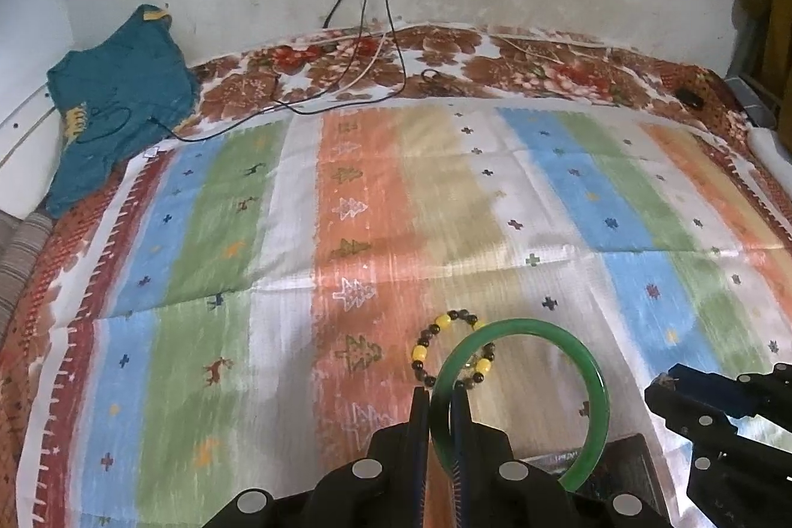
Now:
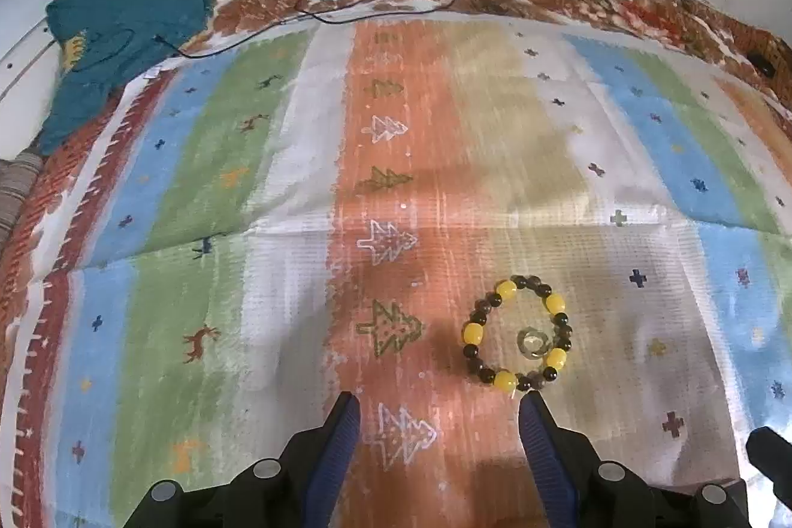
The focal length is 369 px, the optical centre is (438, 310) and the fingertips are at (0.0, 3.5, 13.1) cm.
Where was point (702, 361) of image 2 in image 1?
[611, 362]
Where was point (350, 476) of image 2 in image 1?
[333, 453]
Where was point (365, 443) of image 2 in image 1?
[343, 430]
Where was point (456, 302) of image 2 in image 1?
[406, 333]
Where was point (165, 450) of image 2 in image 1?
[189, 452]
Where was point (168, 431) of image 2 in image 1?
[192, 438]
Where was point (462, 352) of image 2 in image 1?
[411, 366]
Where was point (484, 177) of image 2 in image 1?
[426, 241]
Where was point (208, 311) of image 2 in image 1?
[222, 348]
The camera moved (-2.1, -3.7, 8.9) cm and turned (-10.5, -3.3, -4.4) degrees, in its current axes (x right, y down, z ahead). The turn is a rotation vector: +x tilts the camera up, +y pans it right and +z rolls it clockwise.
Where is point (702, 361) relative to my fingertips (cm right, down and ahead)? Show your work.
In image 1: (611, 362)
Lens distortion: too large to triangulate
Depth ≈ 23.2 cm
Right of the camera ≈ 20.6 cm
Down from the camera ≈ 4.0 cm
Offset = (right, down, depth) − fingertips = (20.6, 4.0, 23.2) − (0.0, 3.5, 13.1) = (20.6, 0.5, 10.1) cm
Would closing now pinch that exact spot? no
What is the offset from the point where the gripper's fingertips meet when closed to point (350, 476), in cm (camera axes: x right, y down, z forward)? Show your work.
In image 1: (333, 453)
Lens distortion: large, but it has little effect on this depth
Without the rotation = (333, 453) rotated by (10.5, 3.3, 4.4) degrees = (353, 371)
Shift in y = 371 − 476 = -105 px
Pixels from centre = 371 − 310 = 61 px
Depth = (focal length × move down − pixels from centre × move ahead) / shift = (369 × (-3.7) − 61 × 8.9) / (-105) = (-1365.3 − 542.9) / (-105) = -1908.2 / (-105) = 18.2 cm
Right of the camera ≈ -4.8 cm
Down from the camera ≈ 9.0 cm
Offset = (right, down, depth) − fingertips = (-4.8, 9.0, 18.2) − (0.0, 3.5, 13.1) = (-4.8, 5.5, 5.1) cm
Would closing now pinch that exact spot? no
